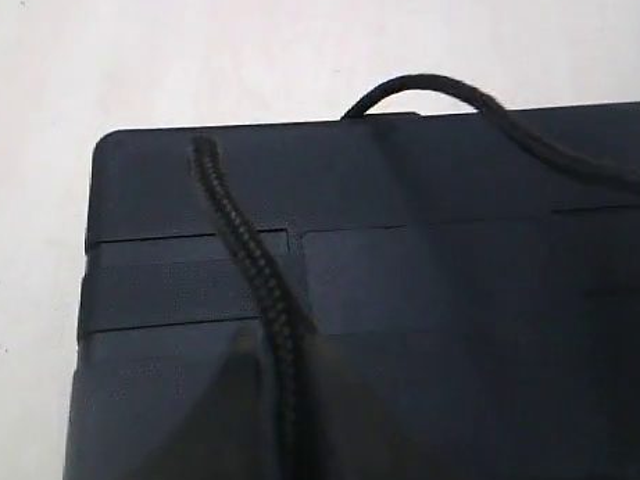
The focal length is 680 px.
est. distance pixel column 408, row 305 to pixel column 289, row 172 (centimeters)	7.9
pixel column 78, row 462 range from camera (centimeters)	22.1
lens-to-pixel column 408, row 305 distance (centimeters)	25.6
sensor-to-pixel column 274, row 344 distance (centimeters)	10.9
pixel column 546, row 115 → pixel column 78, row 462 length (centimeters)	24.1
